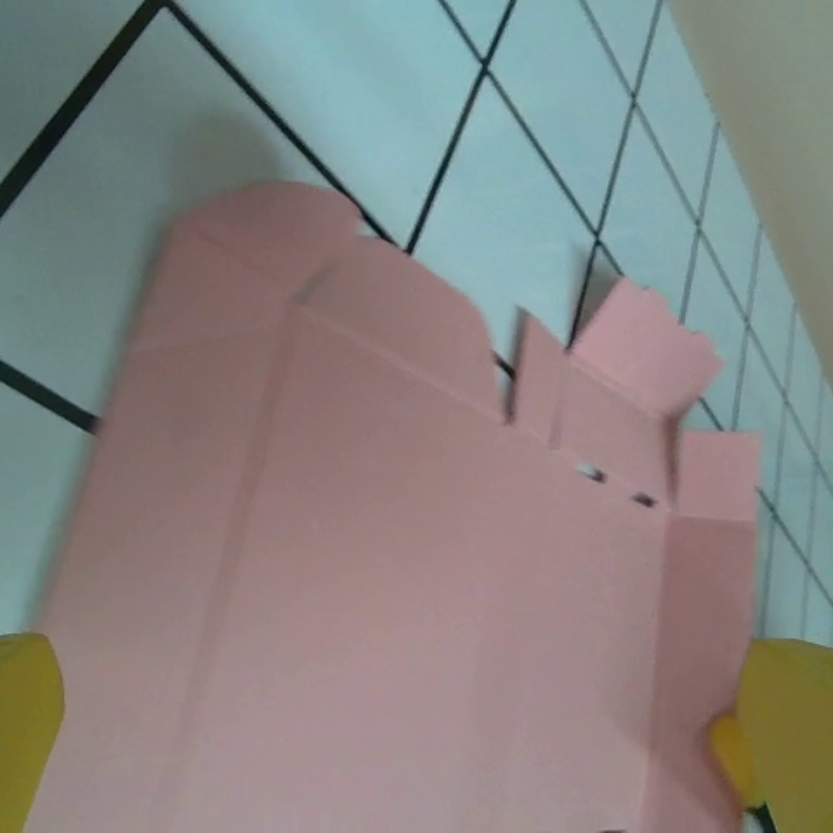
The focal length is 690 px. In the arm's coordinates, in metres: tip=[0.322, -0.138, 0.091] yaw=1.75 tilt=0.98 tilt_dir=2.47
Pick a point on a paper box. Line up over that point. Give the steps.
Paper box: at (412, 571)
Spot straight below the gripper: (116, 607)
Gap right in the picture ≈ 0.097 m
Gap up in the picture ≈ 0.001 m
Picture right, in the arm's axes = (cos(yaw), sin(yaw)) = (cos(1.75), sin(1.75)) = (-0.178, 0.984)
Picture up, in the arm's axes = (-sin(yaw), cos(yaw)) = (-0.984, -0.178)
Move = gap right * picture right + gap up * picture up = 0.097 * (-0.178, 0.984) + 0.001 * (-0.984, -0.178) = (-0.018, 0.095) m
New position = tip + move = (0.322, -0.138) + (-0.018, 0.095) = (0.304, -0.043) m
Length of the move = sqrt((-0.018)^2 + 0.095^2) = 0.097 m
Lined up before the move (within 0.02 m)? 0.097 >= 0.02, so no
